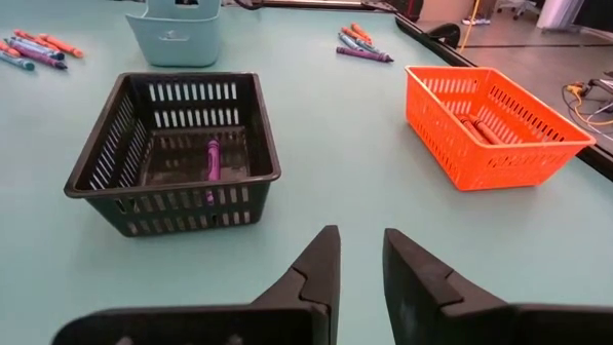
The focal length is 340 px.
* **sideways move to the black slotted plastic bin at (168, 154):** Left: 15.0 cm.
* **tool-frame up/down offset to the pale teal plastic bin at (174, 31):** Up: 9.0 cm.
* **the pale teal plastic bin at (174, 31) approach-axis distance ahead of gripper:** 32.9 cm.
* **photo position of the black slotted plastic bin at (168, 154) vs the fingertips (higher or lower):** Higher.
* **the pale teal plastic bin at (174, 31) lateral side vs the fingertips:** Left.
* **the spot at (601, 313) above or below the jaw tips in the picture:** Below.
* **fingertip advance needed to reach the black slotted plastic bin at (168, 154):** 18.0 cm.
